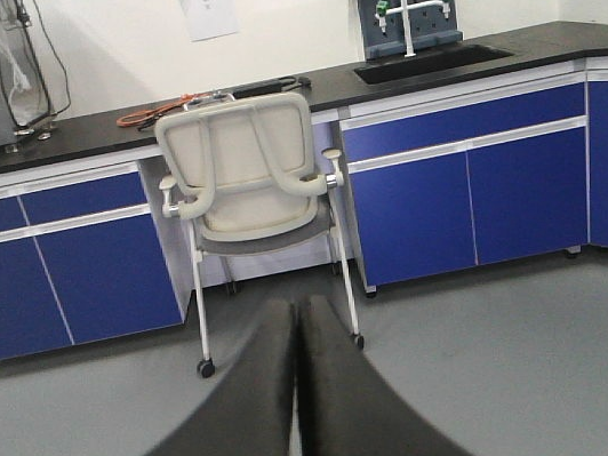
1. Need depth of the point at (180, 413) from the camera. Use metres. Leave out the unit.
1.67
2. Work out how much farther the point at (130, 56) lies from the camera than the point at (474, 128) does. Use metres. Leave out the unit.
0.48
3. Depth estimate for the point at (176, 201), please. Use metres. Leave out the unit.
1.72
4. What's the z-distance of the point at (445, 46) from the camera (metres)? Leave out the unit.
2.24
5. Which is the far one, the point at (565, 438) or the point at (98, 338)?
point at (98, 338)
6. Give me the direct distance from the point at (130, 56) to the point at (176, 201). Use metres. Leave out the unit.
0.88
